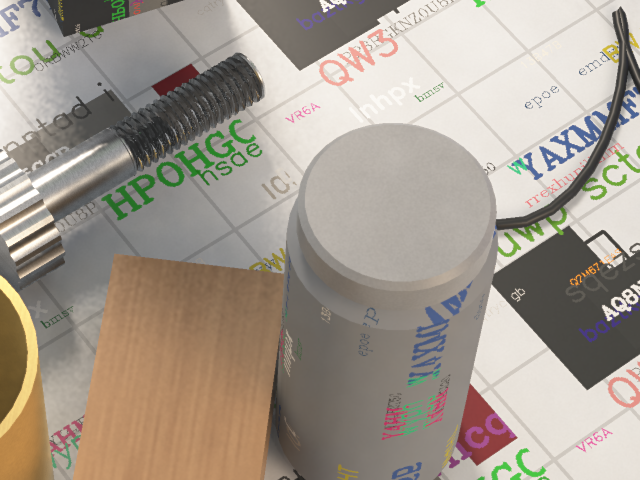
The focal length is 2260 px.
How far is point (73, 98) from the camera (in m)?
0.839
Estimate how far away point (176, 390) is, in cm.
73.3
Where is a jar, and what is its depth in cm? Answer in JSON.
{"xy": [383, 304], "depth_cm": 64.5}
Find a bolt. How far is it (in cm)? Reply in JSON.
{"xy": [110, 164], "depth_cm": 78.8}
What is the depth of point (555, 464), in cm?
76.9
